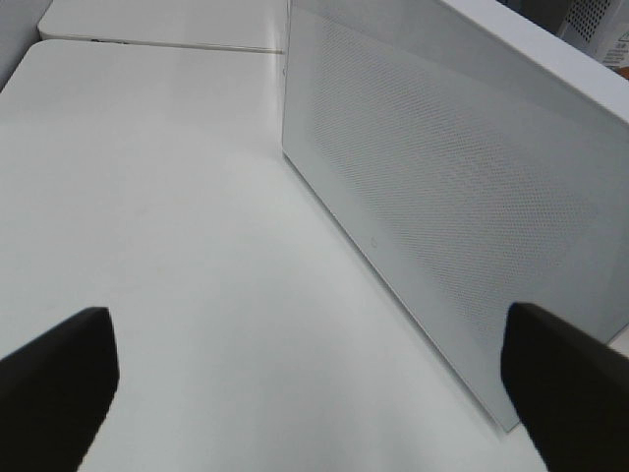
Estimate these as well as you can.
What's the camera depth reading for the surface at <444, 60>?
11.0 inches
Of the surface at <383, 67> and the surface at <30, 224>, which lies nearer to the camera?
The surface at <383, 67>
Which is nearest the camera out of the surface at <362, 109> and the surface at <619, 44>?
The surface at <362, 109>
